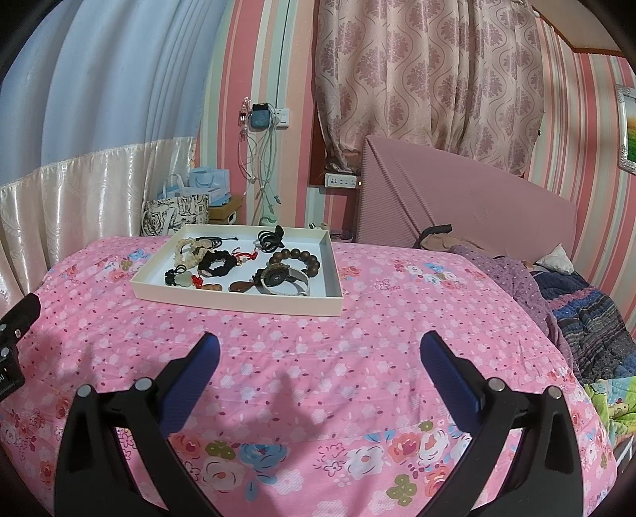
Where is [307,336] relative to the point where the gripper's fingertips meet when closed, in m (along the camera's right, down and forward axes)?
(-0.015, 0.059, 0.171)

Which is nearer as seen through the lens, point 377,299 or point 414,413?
point 414,413

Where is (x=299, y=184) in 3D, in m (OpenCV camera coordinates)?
(-0.089, -0.357, 1.102)

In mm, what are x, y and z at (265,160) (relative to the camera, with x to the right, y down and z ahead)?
(-244, -462, 1039)

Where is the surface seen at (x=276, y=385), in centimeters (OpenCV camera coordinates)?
(-4.4, 12.9, 23.1)

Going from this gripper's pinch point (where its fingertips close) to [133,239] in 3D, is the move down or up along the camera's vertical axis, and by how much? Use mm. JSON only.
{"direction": "up", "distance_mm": 91}

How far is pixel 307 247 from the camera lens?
0.521 meters

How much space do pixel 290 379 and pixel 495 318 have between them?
1.157 feet

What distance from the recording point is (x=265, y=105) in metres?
0.897

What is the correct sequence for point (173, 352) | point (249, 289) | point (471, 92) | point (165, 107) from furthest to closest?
1. point (471, 92)
2. point (165, 107)
3. point (249, 289)
4. point (173, 352)

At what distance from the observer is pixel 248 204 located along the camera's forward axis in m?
1.130

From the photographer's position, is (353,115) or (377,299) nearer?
(377,299)

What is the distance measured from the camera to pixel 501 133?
0.961 m

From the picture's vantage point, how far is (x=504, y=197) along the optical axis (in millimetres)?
1083

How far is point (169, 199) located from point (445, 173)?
3.860 ft

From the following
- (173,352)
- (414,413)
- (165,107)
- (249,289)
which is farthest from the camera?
(165,107)

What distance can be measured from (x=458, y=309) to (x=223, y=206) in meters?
0.862

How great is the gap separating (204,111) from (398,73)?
91.8 centimetres

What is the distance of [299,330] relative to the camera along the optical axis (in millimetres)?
310

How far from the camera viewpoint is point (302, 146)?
1018 millimetres

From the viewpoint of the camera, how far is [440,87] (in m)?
0.855

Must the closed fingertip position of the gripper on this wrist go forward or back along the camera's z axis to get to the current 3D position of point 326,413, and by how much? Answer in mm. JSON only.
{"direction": "forward", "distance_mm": 77}

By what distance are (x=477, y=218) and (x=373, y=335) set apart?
1153 mm

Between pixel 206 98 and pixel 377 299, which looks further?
pixel 206 98

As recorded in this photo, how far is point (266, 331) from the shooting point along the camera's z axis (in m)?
0.302

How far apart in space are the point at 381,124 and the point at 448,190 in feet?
1.485

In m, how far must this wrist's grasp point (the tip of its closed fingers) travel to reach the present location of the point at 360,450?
0.143
